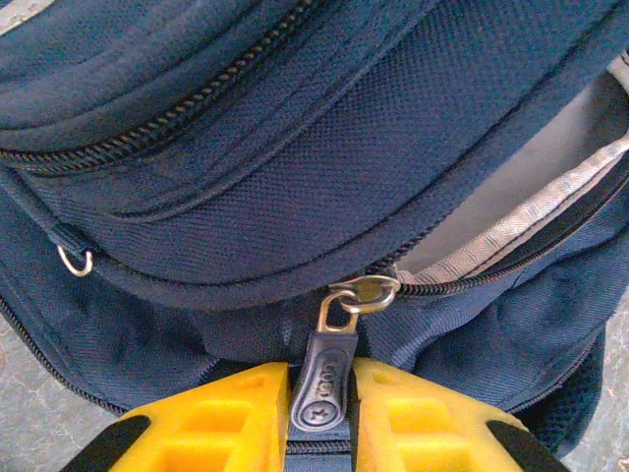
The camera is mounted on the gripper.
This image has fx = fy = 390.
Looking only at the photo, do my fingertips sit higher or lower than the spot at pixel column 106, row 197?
lower
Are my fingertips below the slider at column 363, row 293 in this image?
yes
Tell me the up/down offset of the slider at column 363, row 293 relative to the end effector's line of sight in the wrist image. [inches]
1.0 up
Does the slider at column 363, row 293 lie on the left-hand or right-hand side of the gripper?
right
